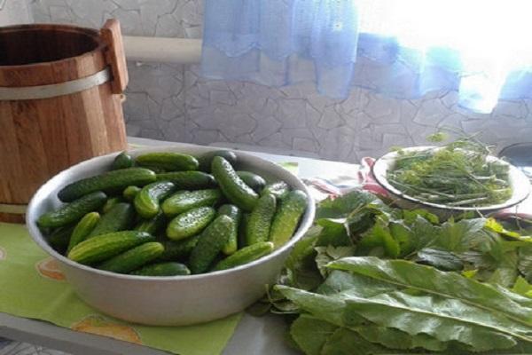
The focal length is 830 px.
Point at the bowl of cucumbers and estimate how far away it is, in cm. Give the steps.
Pixel: (172, 230)
Edge pixels: (31, 232), (310, 224)
Size in pixels = √((310 - 31)² + (232 - 224)²) = 279 px
Physical size ≈ 38.1 cm
Depth = focal length × physical size / size in pixels = 830 × 38.1 / 279 = 113.3 cm
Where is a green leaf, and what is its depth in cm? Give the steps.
Pixel: (402, 316)
Edge pixels: (280, 291), (525, 337)
Size in pixels = √((525 - 280)² + (337 - 291)²) = 249 px
Physical size ≈ 30.4 cm
Depth = focal length × physical size / size in pixels = 830 × 30.4 / 249 = 101.3 cm
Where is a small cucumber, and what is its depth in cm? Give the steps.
Pixel: (107, 183)
Edge pixels: (58, 193), (154, 173)
Size in pixels = √((154 - 58)² + (193 - 173)²) = 98 px
Physical size ≈ 14.3 cm
Depth = focal length × physical size / size in pixels = 830 × 14.3 / 98 = 121.1 cm
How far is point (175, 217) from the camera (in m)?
1.14
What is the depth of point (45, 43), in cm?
143.8
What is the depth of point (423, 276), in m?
1.05
